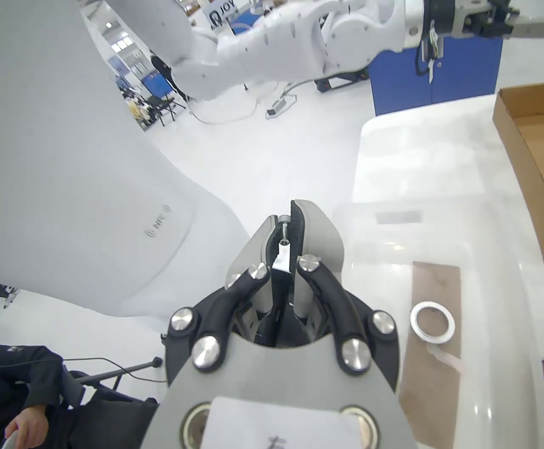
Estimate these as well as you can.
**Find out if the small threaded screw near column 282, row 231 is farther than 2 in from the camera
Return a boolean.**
true

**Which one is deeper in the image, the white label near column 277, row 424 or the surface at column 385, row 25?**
the surface at column 385, row 25

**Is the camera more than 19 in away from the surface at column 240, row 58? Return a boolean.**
false

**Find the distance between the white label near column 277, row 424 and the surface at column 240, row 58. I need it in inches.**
18.0 in

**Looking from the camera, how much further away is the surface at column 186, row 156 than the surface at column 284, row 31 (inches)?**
92.7 in

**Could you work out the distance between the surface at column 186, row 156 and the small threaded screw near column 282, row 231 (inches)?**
114.4 in

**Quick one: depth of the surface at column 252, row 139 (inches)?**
87.4 in

